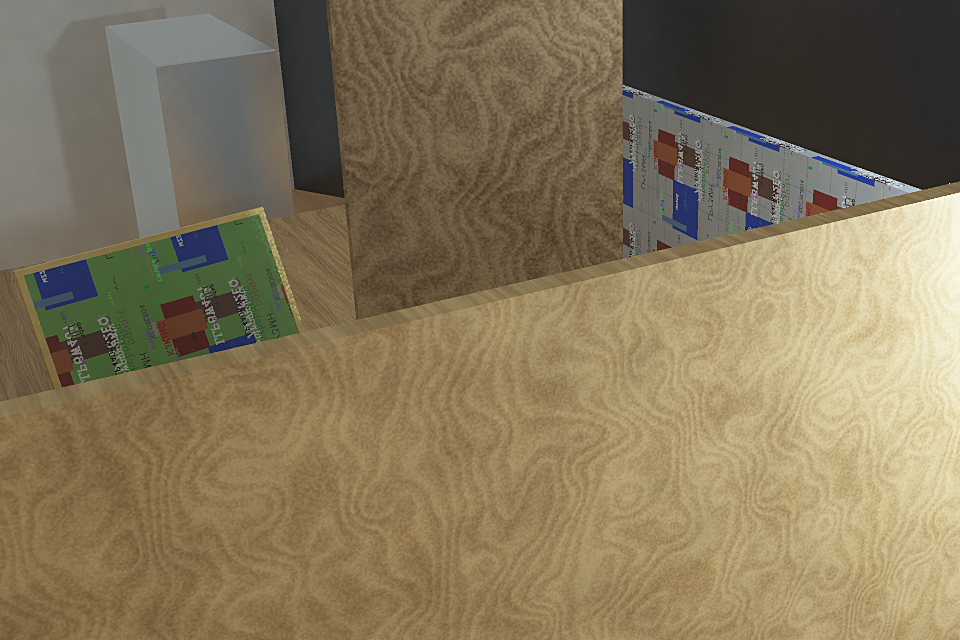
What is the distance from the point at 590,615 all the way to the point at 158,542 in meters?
0.337

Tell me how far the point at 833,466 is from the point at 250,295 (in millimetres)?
946

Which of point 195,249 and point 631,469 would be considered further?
point 195,249

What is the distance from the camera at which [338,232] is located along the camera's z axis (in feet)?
7.334

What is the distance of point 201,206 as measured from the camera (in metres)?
3.212

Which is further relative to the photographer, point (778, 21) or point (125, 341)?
point (778, 21)

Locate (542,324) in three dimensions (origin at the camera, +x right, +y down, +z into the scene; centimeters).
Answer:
(4.1, 0.3, 81.6)

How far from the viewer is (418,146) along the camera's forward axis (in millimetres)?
1118

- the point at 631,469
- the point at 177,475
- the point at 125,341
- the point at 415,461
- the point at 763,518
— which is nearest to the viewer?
the point at 177,475

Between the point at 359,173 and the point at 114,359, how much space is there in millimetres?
617

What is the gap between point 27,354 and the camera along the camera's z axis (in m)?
1.815

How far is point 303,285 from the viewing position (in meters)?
2.010

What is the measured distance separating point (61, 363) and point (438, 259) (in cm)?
64.0

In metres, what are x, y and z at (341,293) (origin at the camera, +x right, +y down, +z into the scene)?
(-0.218, -0.042, 1.972)

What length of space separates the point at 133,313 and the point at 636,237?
854 mm

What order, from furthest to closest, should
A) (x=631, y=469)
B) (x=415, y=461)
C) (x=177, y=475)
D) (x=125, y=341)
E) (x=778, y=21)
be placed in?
(x=778, y=21) → (x=125, y=341) → (x=631, y=469) → (x=415, y=461) → (x=177, y=475)

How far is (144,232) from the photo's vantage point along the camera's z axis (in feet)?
12.253

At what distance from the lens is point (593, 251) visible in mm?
1147

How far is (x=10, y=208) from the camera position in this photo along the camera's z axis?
384.1 centimetres

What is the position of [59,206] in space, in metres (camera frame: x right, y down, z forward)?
(-1.337, -0.361, 3.989)

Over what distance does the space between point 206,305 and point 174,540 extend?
0.953m

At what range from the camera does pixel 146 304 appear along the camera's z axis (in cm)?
163.3
